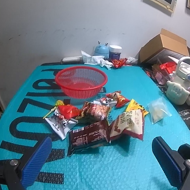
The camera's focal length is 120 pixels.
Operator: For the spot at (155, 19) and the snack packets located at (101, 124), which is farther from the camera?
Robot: the spot at (155, 19)
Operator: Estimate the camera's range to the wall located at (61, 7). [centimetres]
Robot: ~51.7 cm
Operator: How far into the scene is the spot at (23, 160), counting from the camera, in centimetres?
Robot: ~6.5 cm
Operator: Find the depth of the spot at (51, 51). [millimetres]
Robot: ~656 mm
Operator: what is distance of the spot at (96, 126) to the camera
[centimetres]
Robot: ~25.2 cm
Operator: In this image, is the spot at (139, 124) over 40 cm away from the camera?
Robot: no
